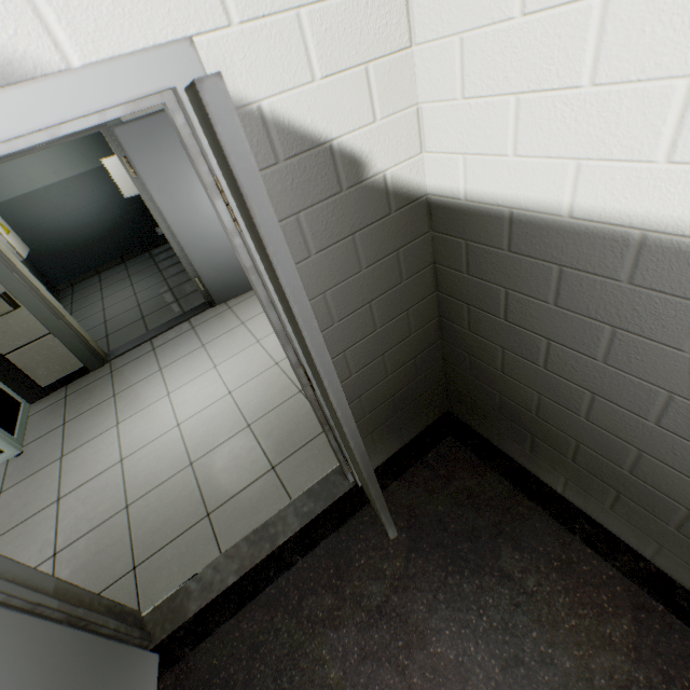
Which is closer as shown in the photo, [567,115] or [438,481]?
[567,115]

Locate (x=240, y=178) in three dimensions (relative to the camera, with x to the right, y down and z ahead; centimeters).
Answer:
(-21, -34, 70)

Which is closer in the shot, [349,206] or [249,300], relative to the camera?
[349,206]

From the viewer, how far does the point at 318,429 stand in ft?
8.53

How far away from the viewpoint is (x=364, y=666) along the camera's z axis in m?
1.54

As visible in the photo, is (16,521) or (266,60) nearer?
(266,60)

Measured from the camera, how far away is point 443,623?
5.21ft

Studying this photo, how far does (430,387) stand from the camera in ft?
7.19

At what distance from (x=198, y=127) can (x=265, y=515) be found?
2099 millimetres

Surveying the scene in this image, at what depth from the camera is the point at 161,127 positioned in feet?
10.9

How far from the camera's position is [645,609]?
1459mm

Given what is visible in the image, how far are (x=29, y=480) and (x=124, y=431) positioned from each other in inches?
32.4

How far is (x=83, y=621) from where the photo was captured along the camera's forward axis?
152cm

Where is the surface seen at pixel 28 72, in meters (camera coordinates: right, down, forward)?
(-0.69, -0.59, 0.75)

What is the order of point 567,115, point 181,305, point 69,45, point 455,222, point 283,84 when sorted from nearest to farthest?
point 69,45 → point 567,115 → point 283,84 → point 455,222 → point 181,305

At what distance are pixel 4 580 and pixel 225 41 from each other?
1.97 metres

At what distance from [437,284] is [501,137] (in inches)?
30.0

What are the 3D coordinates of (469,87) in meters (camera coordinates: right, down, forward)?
(0.40, -0.82, 1.10)

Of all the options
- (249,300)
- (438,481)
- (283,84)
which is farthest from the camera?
(249,300)

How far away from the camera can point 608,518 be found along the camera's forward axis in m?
1.65

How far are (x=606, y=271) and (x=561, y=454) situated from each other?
3.36ft

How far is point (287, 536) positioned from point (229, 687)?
67 cm

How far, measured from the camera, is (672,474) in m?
1.24
